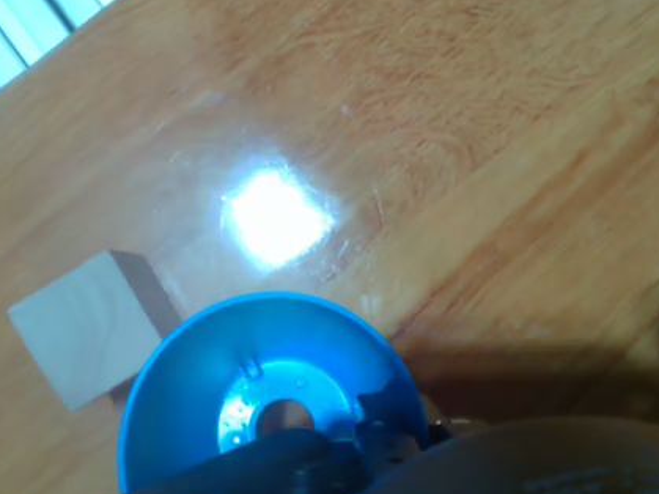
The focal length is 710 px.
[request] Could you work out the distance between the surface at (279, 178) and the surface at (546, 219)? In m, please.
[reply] 0.121 m
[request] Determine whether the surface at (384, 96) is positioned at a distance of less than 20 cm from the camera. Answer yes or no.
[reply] no
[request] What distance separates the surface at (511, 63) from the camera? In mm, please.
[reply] Maybe 329 mm.
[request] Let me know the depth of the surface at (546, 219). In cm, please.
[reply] 32.6 cm from the camera.
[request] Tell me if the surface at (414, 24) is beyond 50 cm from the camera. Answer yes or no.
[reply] no
